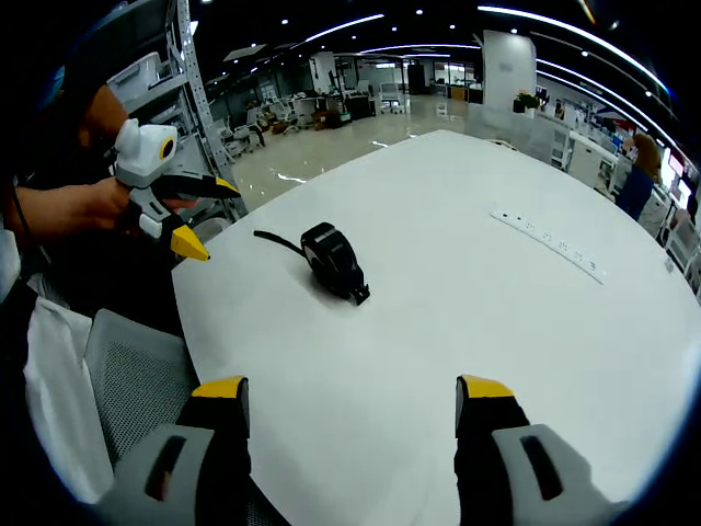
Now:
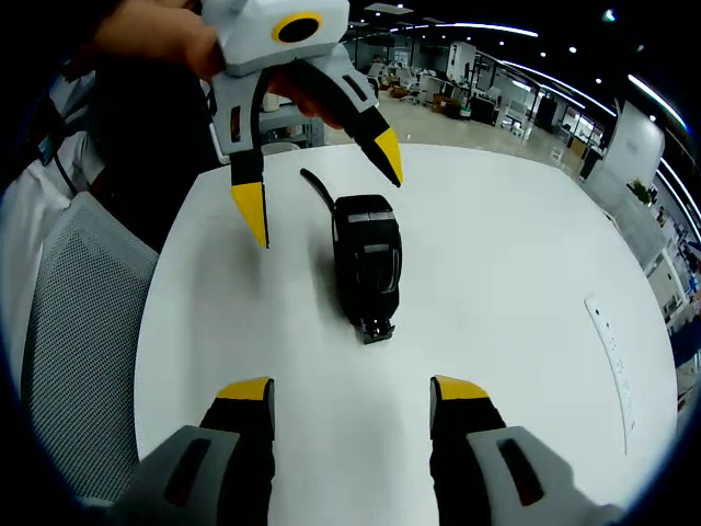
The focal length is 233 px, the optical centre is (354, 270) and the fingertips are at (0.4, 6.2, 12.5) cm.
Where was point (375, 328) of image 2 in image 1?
[358, 293]
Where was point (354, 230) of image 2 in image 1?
[321, 245]
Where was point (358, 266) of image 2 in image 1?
[333, 262]
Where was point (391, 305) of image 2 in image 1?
[359, 275]
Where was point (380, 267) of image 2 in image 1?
[345, 257]
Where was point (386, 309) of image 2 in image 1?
[357, 279]
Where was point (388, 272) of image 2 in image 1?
[349, 258]
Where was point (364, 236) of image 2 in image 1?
[328, 245]
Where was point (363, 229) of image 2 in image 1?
[326, 242]
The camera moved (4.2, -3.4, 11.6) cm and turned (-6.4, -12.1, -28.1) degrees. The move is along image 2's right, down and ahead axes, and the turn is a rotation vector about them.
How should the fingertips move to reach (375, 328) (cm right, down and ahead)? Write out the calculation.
Same point in image 1: (358, 293)
Lens distortion: small
With the camera's turn undone = (358, 293) rotated by (6.4, 12.1, 28.1) degrees = (401, 279)
Disparity in y = 279 - 328 = -49 px
Pixels from centre = 279 - 270 = 9 px
Depth = (focal length · move down - pixels from centre · move ahead) / disparity = (233 · (-3.4) - 9 · 11.6) / (-49) = (-792.2 - 104.4) / (-49) = -896.6 / (-49) = 18.3 cm
Right of the camera ≈ 1.7 cm
Down from the camera ≈ 4.7 cm
From the fingertips = (right, down, depth) - fingertips = (1.7, 4.7, 18.3) - (0.4, 6.2, 12.5) = (1.3, -1.5, 5.8) cm
Would the fingertips close on that exact spot? no
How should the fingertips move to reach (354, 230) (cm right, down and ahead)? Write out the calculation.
Same point in image 1: (321, 245)
Lens distortion: small
With the camera's turn undone = (321, 245) rotated by (6.4, 12.1, 28.1) degrees = (391, 218)
Disparity in x = 391 - 354 = 37 px
Pixels from centre = 391 - 354 = 37 px
Depth = (focal length · move right - pixels from centre · move ahead) / disparity = (233 · 4.2 - 37 · 11.6) / 37 = (978.6 - 429.2) / 37 = 549.4 / 37 = 14.8 cm
Right of the camera = (x - centre x) · depth / focal length = (354 - 354) · 14.8 / 233 = 0.0 cm
Down from the camera = (y - centre y) · depth / focal length = (230 - 270) · 14.8 / 233 = -2.5 cm
From the fingertips = (right, down, depth) - fingertips = (0.0, -2.5, 14.8) - (0.4, 6.2, 12.5) = (-0.4, -8.7, 2.3) cm
Would the fingertips close on that exact spot? no
